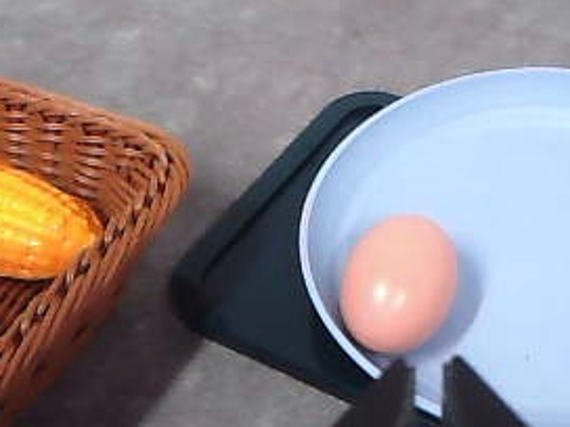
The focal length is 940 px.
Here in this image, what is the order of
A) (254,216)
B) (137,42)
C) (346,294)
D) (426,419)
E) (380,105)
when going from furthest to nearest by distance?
(137,42), (380,105), (254,216), (346,294), (426,419)

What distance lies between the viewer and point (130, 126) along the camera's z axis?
0.393 metres

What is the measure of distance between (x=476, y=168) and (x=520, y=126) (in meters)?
0.034

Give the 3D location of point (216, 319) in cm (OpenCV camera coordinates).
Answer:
(-2.6, 4.2, 38.9)

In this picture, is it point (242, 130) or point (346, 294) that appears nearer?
point (346, 294)

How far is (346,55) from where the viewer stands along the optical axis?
520 mm

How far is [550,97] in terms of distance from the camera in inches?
17.09

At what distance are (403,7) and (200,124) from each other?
149 millimetres

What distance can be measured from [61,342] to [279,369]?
0.080 m

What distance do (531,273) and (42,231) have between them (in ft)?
0.632

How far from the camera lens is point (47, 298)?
33.0 cm

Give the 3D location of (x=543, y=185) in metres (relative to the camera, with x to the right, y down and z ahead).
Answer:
(0.115, -0.012, 0.413)

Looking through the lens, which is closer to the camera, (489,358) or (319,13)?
(489,358)

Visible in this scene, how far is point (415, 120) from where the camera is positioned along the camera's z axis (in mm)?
432

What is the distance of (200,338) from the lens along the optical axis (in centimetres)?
39.0

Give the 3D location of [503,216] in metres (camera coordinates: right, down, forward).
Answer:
(0.095, 0.002, 0.404)

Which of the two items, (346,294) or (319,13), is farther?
(319,13)

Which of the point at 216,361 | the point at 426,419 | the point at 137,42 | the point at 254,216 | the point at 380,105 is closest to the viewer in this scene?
the point at 426,419

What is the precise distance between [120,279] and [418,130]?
14.9 cm

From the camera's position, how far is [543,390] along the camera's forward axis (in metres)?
0.343

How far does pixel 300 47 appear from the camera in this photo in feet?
1.738

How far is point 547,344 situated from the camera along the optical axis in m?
0.357

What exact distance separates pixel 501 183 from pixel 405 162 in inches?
1.76
